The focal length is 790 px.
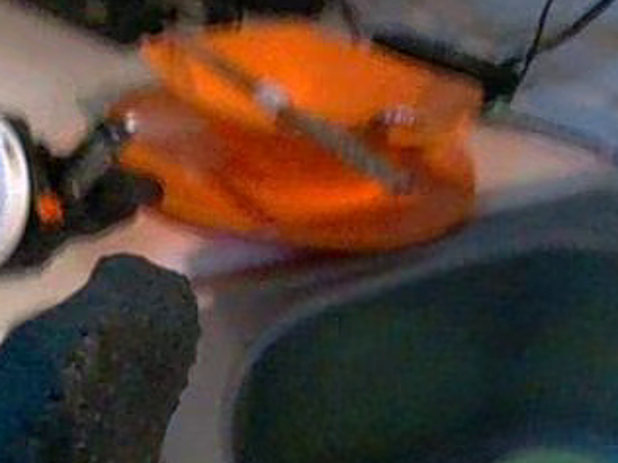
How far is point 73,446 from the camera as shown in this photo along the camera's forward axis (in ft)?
0.232

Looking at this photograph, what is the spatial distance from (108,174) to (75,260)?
49mm

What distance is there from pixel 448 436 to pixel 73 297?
1.355 ft

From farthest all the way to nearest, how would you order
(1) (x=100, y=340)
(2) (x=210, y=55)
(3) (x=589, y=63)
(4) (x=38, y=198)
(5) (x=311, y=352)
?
(3) (x=589, y=63) > (2) (x=210, y=55) > (5) (x=311, y=352) > (4) (x=38, y=198) > (1) (x=100, y=340)

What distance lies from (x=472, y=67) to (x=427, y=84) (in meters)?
0.161

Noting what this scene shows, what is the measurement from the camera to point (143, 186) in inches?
14.67

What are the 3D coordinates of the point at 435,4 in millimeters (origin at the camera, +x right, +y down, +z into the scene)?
(119, -213, 720)

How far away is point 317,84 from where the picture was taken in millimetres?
521

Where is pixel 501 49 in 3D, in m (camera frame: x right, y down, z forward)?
(0.165, -0.156, 0.651)

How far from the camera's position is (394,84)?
505 millimetres

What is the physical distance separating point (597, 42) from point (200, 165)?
1.088 ft

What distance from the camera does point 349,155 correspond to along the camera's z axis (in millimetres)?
365

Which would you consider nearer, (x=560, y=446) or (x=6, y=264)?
(x=6, y=264)

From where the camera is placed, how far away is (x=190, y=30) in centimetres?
69.8

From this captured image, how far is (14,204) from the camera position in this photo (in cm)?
29.6

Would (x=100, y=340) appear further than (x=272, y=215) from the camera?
No

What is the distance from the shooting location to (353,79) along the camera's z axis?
51.6 centimetres
